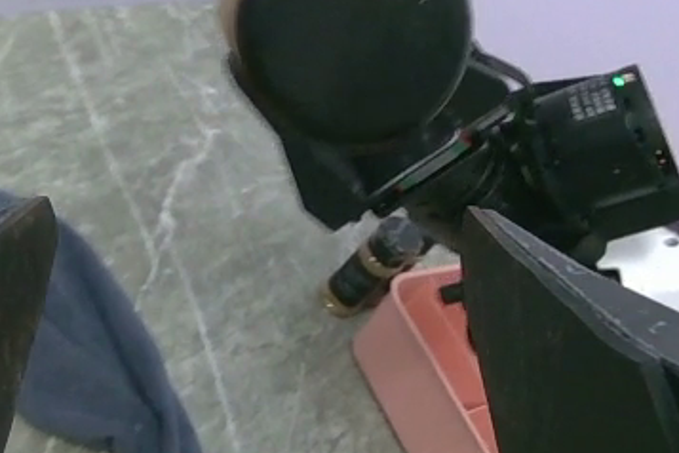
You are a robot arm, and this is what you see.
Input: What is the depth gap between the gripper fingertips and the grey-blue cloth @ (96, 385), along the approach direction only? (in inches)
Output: 3.9 in in the pointing direction.
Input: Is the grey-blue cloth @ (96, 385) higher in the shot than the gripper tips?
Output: No.
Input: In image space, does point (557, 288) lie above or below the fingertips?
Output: In the 2D image, point (557, 288) is below the fingertips.
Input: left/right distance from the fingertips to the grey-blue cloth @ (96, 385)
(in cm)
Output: My estimate is 12.1 cm left.
